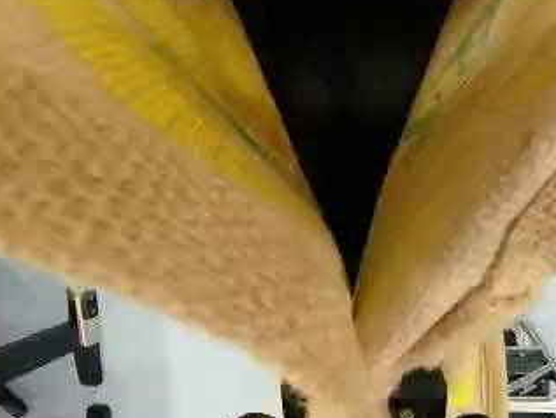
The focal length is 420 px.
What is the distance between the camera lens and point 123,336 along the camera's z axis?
5.340ft

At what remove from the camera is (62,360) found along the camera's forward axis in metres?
1.726

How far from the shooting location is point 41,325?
1.766 meters

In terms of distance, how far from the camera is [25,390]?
180.7cm

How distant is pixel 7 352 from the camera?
1.462 meters

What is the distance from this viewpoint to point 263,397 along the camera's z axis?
144.2cm

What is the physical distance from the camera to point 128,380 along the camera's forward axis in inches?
64.40
